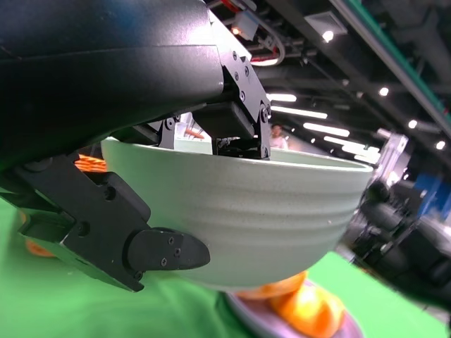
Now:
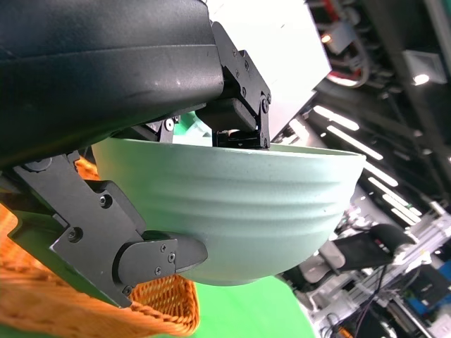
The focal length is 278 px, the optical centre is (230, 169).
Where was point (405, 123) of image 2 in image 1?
[332, 78]
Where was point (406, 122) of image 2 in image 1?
[332, 76]
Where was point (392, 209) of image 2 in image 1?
[354, 156]
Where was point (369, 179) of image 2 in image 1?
[325, 138]
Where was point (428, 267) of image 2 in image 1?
[399, 186]
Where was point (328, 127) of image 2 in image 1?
[270, 108]
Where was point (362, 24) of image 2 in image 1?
[260, 8]
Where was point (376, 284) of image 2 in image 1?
[364, 218]
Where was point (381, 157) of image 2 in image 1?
[326, 115]
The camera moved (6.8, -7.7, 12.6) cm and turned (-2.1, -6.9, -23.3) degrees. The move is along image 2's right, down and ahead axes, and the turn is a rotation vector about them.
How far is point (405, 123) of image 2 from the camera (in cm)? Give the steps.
In image 1: (332, 78)
Lens distortion: small
Corrected for the turn = (332, 78) rotated by (2.1, 6.9, 23.3) degrees = (405, 119)
Parallax in y = 119 - 123 = -4 px, too small to triangulate
Estimated depth: about 346.3 cm
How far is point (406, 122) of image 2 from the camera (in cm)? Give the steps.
In image 1: (332, 76)
Lens distortion: small
Corrected for the turn = (332, 76) rotated by (2.1, 6.9, 23.3) degrees = (406, 117)
Parallax in y = 117 - 122 = -5 px, too small to triangulate
Estimated depth: about 342.7 cm
